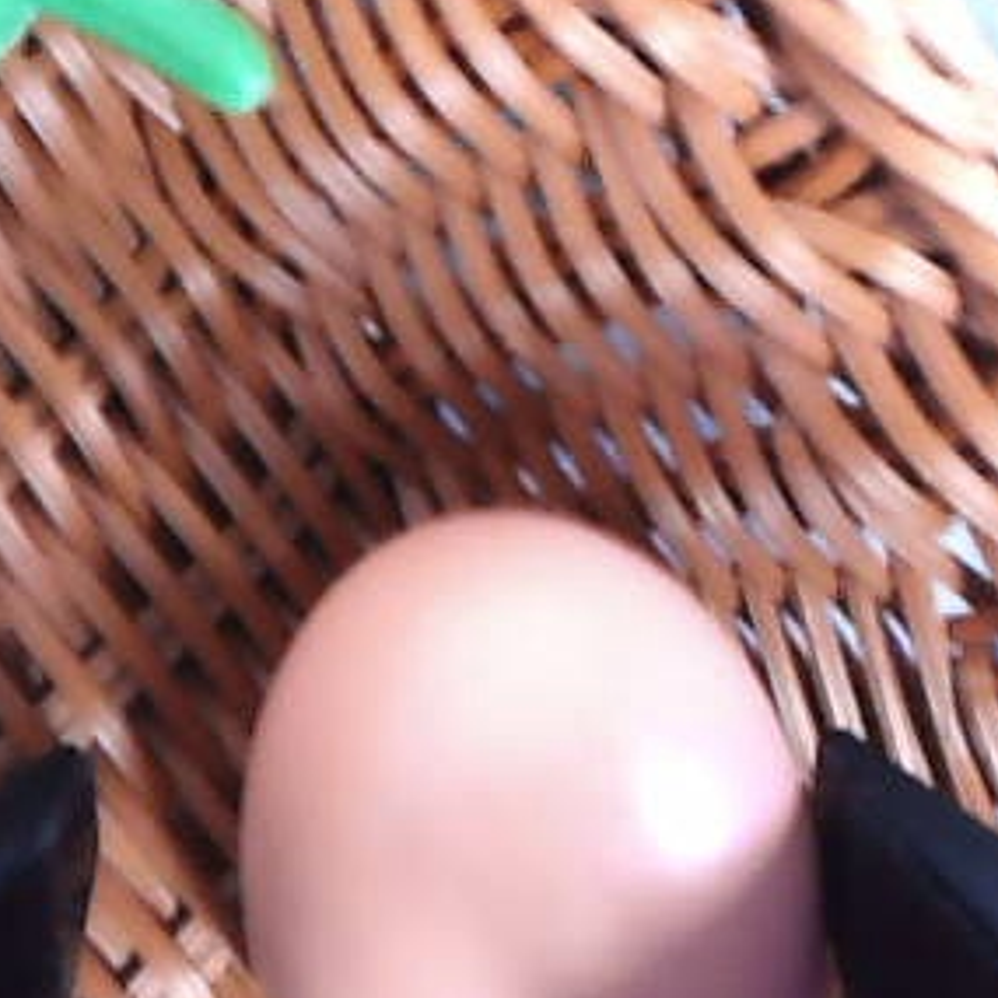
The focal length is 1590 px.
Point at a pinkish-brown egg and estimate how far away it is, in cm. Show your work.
Location: (530, 863)
Opposite edges: (246, 916), (809, 848)
Span in the image = √((809 - 246)² + (916 - 848)²) = 567 px
Real span ≈ 4.0 cm
Depth = focal length · real span / span in the image = 1590 · 4.0 / 567 = 11.2 cm
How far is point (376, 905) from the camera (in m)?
0.11
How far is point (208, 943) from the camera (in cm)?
13.9
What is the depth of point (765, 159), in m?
0.11
